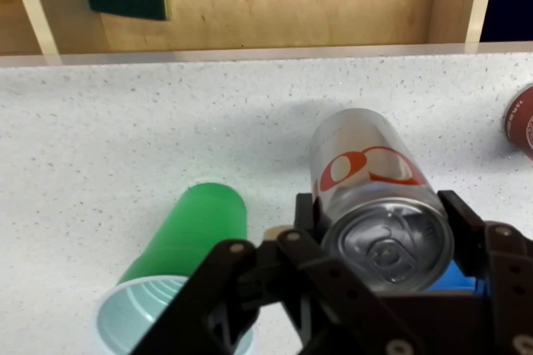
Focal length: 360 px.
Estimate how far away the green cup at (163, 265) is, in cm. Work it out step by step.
Actual size ≈ 13.3 cm
Edge pixels: (96, 332), (237, 193)
Size in pixels = √((237 − 96)² + (332 − 193)²) = 198 px
Distance = focal length × actual size / size in pixels = 360 × 13.3 / 198 = 24.2 cm
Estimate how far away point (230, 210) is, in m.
0.278
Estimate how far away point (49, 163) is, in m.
0.281
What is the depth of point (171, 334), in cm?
8.3
